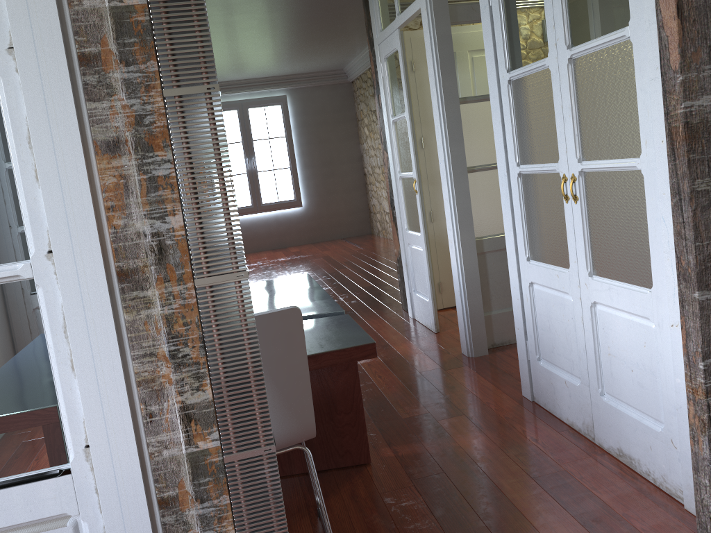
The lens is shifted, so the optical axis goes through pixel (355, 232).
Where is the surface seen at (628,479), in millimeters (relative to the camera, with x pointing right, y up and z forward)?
(1017, -920, 2288)

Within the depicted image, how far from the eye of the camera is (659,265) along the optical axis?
6.62 feet

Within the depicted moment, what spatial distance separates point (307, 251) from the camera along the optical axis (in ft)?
33.1

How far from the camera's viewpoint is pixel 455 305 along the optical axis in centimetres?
515

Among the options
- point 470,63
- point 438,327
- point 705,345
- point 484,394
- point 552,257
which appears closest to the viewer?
point 705,345

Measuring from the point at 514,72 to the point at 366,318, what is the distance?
9.45 feet

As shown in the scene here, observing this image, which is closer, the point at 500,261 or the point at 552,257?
the point at 552,257

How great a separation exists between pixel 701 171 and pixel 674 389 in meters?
0.91

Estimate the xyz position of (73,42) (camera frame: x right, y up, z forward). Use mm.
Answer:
(-577, 388, 1259)

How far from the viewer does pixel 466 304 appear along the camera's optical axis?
3.83 m

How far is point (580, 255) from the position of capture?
2.46 meters

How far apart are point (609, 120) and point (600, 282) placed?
62cm

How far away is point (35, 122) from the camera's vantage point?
1243mm

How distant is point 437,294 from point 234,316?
12.9 feet

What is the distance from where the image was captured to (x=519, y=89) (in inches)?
109

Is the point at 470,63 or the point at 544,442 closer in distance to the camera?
the point at 544,442

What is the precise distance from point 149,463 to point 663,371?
1665mm

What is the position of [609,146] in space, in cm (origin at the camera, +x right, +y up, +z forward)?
(91, 31, 220)

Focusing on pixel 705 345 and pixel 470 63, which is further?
pixel 470 63

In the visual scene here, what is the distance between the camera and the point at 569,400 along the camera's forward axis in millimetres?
2736

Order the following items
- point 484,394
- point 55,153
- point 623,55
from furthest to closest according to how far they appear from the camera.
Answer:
point 484,394
point 623,55
point 55,153

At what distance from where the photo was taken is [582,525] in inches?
80.9

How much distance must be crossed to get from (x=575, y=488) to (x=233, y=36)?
645 cm
